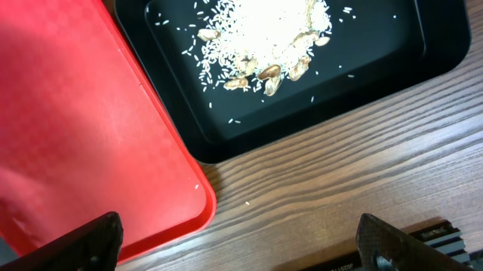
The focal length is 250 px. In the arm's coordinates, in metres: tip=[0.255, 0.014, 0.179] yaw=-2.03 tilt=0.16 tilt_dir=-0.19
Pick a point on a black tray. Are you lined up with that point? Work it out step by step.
Black tray: pixel (396, 51)
Spot straight below the gripper: (247, 120)
Gap right in the image ≈ 0.150 m
Gap up in the image ≈ 0.075 m
Image right, in the arm's axes = (cos(yaw), sin(yaw)) = (cos(-2.03), sin(-2.03)) = (-0.443, -0.896)
Image up, in the arm's axes = (-sin(yaw), cos(yaw)) = (0.896, -0.443)
Move = gap right * image right + gap up * image up = 0.150 * (-0.443, -0.896) + 0.075 * (0.896, -0.443) = (0.001, -0.168) m
Goal = tip + move = (0.255, 0.014) + (0.001, -0.168) = (0.256, -0.154) m
Distance to move = sqrt(0.001^2 + (-0.168)^2) = 0.168 m
Lined up (within 0.02 m)? 0.168 >= 0.02, so no
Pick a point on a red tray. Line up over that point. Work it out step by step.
Red tray: pixel (96, 159)
Spot straight below the gripper: (247, 120)
Gap right in the image ≈ -0.189 m
Gap up in the image ≈ -0.054 m
Image right, in the arm's axes = (cos(yaw), sin(yaw)) = (cos(-2.03), sin(-2.03)) = (-0.443, -0.896)
Image up, in the arm's axes = (-sin(yaw), cos(yaw)) = (0.896, -0.443)
Move = gap right * image right + gap up * image up = -0.189 * (-0.443, -0.896) + (-0.054) * (0.896, -0.443) = (0.035, 0.193) m
Goal = tip + move = (0.255, 0.014) + (0.035, 0.193) = (0.290, 0.207) m
Distance to move = sqrt(0.035^2 + 0.193^2) = 0.196 m
Lined up to begin with (within 0.02 m)? 0.196 >= 0.02, so no
